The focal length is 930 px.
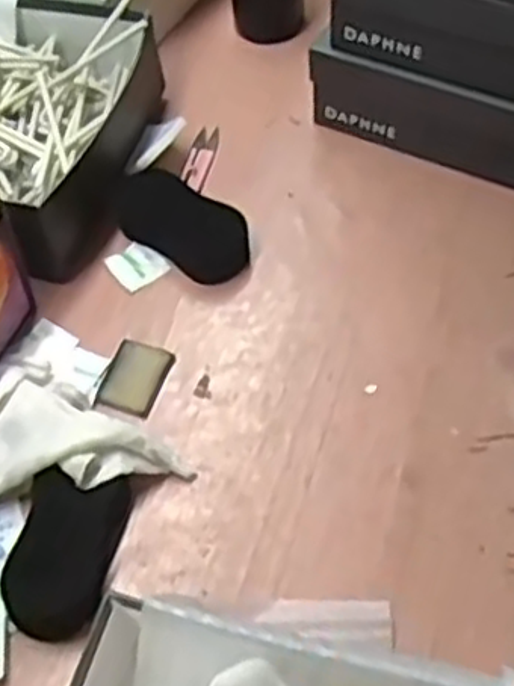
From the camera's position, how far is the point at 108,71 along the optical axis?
2.981ft

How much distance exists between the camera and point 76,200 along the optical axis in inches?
31.73

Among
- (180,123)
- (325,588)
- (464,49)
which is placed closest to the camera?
(325,588)

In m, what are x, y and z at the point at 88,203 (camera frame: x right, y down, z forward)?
(-0.148, -0.123, 0.808)

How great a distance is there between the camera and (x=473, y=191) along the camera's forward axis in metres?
0.83

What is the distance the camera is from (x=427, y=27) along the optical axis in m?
0.75

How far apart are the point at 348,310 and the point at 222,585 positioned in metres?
0.24

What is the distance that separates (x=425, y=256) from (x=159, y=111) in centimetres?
29.8

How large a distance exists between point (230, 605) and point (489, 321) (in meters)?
0.30

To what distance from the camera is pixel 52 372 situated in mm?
733

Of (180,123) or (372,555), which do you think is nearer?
(372,555)

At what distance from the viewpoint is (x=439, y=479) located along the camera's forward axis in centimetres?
68.5

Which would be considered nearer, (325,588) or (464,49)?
(325,588)

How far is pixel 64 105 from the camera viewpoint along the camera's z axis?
0.88 metres

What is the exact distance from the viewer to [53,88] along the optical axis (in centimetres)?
86.9

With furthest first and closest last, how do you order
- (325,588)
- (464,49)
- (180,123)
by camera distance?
(180,123) → (464,49) → (325,588)

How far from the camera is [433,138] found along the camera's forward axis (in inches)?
32.91

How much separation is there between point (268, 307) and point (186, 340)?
0.07m

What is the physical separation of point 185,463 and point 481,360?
24.6cm

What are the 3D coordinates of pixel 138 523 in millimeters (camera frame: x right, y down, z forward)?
(-84, 126, 681)

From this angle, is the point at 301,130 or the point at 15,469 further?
the point at 301,130

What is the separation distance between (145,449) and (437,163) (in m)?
0.39

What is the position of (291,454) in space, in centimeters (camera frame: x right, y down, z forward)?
(2.6, 8.2, 71.5)
